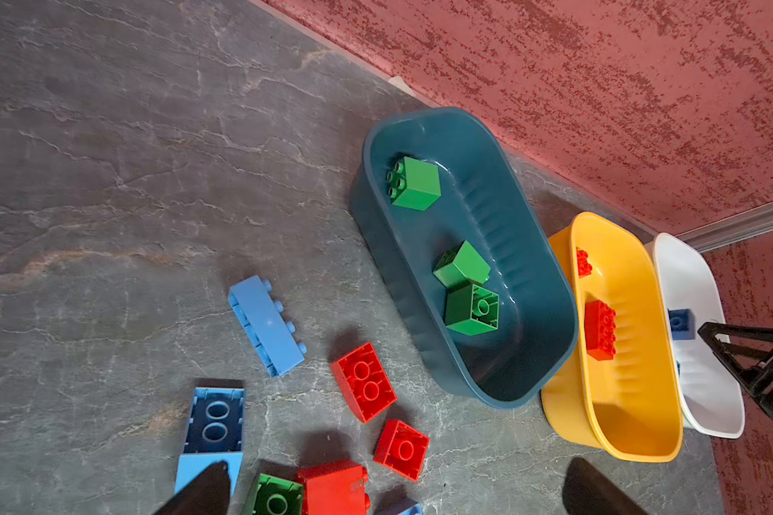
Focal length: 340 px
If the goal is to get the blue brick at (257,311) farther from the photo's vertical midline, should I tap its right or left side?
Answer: Right
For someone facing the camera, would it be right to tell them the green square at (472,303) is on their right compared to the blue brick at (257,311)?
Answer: No
